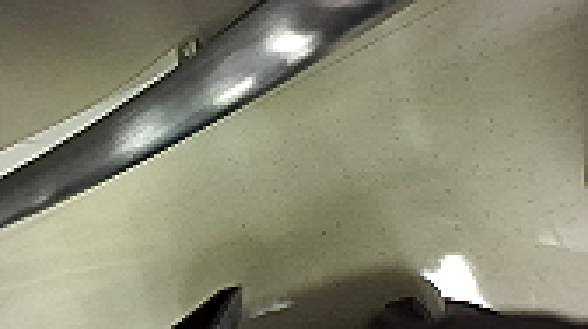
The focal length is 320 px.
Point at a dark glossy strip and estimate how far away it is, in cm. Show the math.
Pixel: (201, 96)
Edges: (174, 74), (206, 124)
Span in the image = √((206 - 174)² + (124 - 74)²) = 59 px
True span ≈ 5.7 cm
Depth = focal length · true span / span in the image = 320 · 5.7 / 59 = 30.9 cm
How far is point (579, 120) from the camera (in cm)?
55.8
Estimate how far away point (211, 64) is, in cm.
29.6
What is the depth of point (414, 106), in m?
0.672
